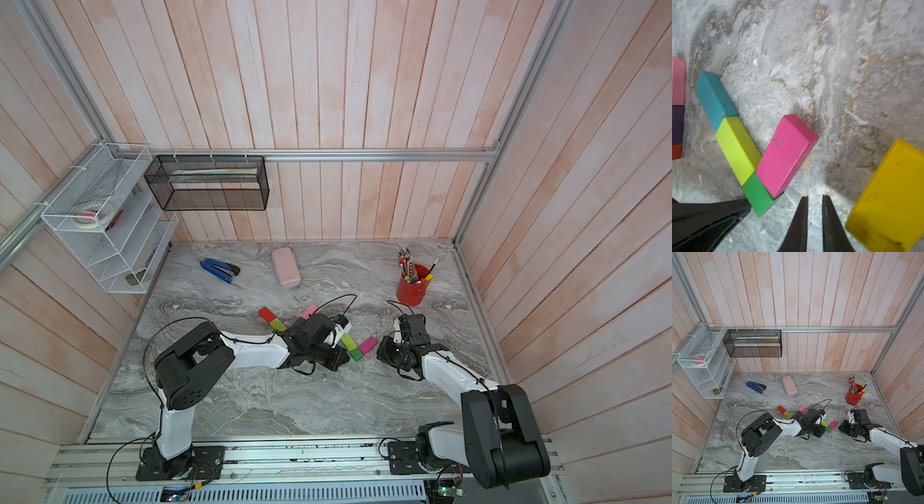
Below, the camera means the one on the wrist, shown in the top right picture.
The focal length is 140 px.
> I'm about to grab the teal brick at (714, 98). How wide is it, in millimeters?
32 millimeters.
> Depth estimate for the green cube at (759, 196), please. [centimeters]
12.7 centimeters.
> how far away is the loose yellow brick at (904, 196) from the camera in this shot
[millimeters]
71 millimeters.
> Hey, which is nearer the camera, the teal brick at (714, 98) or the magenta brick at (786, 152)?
The magenta brick.
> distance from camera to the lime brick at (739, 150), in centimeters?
13.5 centimeters.
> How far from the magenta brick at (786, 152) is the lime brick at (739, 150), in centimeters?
5.8 centimeters.
